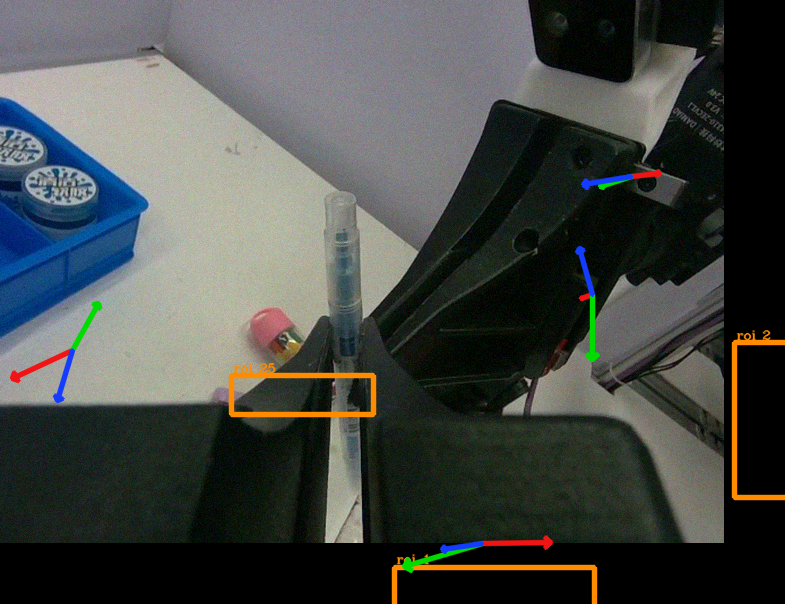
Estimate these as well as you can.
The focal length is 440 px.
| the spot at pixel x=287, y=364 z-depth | 10.6 cm |
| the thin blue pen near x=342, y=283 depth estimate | 12.6 cm |
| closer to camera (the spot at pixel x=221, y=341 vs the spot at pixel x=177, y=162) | The spot at pixel x=221, y=341 |
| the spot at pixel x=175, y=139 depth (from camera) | 67.3 cm |
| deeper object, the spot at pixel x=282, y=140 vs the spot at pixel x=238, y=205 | The spot at pixel x=282, y=140 |
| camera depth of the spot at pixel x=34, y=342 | 39.8 cm |
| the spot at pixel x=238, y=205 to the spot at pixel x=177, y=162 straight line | 11.0 cm |
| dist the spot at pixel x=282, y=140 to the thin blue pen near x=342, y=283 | 77.4 cm |
